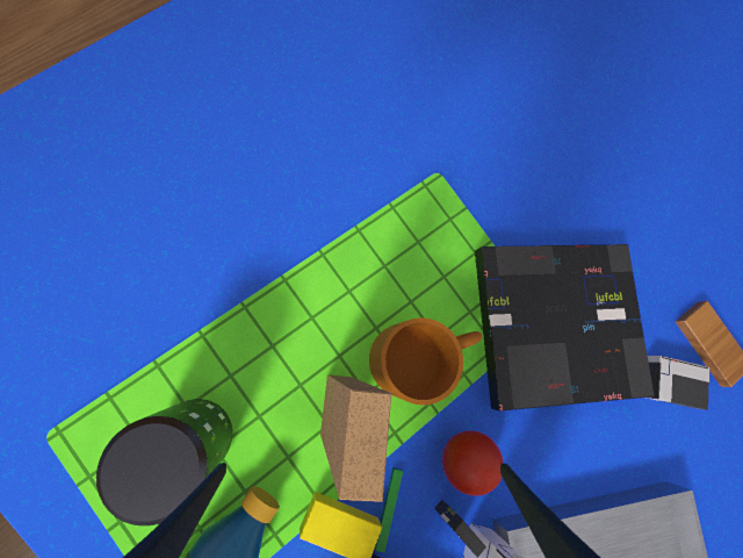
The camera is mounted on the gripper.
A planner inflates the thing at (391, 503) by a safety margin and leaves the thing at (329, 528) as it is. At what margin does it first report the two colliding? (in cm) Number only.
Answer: 0.4
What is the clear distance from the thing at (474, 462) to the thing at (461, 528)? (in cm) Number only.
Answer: 1.7
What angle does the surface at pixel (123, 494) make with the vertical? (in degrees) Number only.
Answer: 90
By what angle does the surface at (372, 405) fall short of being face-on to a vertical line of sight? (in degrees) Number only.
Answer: 0
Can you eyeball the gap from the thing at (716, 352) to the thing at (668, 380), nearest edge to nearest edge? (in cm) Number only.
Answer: 1.5
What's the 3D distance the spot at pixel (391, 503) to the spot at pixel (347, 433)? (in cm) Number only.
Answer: 21.7
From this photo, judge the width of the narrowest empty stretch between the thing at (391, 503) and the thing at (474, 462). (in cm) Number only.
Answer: 3.8
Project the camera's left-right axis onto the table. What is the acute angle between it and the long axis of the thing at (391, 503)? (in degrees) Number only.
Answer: 75
